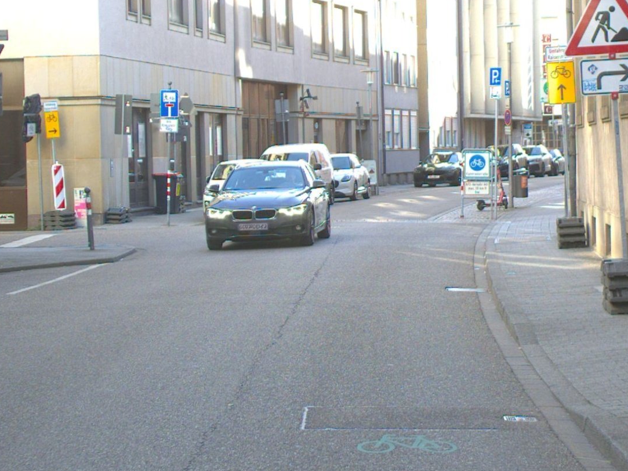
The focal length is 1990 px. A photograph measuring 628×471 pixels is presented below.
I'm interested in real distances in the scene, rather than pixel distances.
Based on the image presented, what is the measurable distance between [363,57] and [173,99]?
30270mm

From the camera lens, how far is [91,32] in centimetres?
4703

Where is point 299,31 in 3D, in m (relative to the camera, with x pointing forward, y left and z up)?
(67.62, 0.49, 6.90)

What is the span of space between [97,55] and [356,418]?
36219 mm

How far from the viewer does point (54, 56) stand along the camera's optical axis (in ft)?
155

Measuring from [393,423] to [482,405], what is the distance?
128 cm

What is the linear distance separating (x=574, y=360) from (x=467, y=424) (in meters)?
3.56

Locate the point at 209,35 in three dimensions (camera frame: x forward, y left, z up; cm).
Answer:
(5609, 295, 562)

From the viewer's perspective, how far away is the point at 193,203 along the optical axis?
5173 cm

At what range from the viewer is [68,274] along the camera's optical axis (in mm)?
27362

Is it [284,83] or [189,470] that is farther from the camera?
[284,83]

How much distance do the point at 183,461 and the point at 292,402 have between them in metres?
2.48

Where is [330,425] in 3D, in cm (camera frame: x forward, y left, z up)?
(1137, -10, -108)

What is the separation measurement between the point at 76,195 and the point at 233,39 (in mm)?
13736

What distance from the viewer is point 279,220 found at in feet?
107

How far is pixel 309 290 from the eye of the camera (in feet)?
73.5

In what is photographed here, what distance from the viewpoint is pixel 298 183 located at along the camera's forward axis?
1425 inches

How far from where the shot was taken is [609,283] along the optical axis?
21350 millimetres

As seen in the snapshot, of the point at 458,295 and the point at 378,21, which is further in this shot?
the point at 378,21

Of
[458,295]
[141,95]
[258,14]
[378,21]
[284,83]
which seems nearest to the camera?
[458,295]

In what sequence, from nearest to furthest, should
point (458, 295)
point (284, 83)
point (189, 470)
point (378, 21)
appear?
1. point (189, 470)
2. point (458, 295)
3. point (284, 83)
4. point (378, 21)

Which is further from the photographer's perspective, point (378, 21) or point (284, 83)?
point (378, 21)

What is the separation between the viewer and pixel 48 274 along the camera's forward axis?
90.4ft
